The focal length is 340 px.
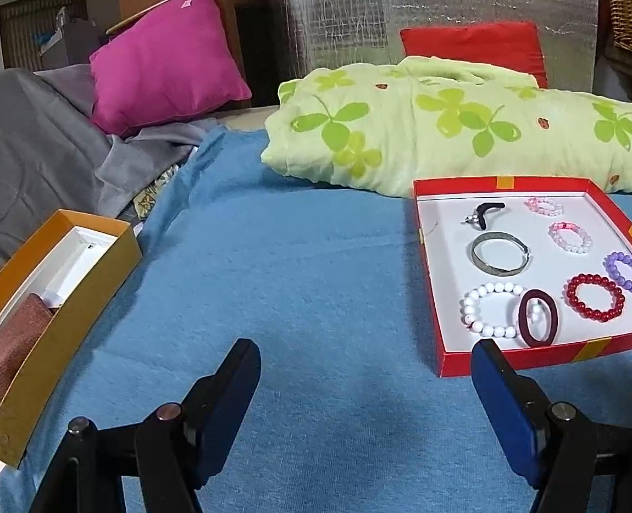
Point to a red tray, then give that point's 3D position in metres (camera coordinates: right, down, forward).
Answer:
[567, 357], at (0.189, 0.079, 0.196)

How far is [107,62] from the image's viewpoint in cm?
65.3

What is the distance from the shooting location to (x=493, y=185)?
15.40 inches

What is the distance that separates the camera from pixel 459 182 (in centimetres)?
40.0

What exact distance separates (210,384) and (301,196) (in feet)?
1.392

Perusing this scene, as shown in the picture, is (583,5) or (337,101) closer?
(337,101)

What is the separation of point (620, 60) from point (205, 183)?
1.169m

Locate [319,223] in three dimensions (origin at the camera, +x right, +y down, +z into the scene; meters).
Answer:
(0.004, -0.041, 0.424)

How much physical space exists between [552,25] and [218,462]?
1169 mm

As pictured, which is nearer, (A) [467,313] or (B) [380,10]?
(A) [467,313]

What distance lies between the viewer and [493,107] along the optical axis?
0.399 metres

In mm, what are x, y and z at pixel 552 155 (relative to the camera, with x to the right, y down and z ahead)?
(324, -144, 370)

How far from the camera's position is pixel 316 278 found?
0.344 meters

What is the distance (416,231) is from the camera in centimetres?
37.8

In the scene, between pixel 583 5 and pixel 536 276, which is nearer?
pixel 536 276

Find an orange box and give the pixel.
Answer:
(34, 318)

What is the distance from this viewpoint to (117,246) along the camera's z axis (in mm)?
398

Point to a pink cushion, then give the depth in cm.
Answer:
(166, 60), 62.4 cm

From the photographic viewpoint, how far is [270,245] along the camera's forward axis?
40.8 cm

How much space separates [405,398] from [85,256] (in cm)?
48.1
